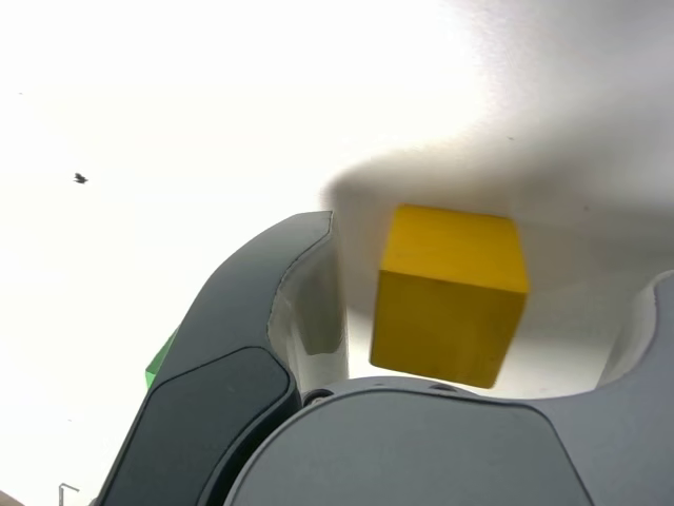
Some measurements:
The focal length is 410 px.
### Quick one: depth of the surface at 662,113 in cm? A rough figure will do.
11

### Which one's nearer, the surface at 211,373 or the surface at 53,104?
surface at 211,373

### For this image, determine the depth of the surface at 22,298. Give it in cm. A rough figure will do.
24

### What's the depth of the surface at 104,169 in this frame in cm? A rough figure will do.
17

### Quick one: depth of the surface at 415,193 in cm? A rough figure will do.
14

### camera to the surface at 348,216 distance pls
Give it in cm. A rough figure will do.
15

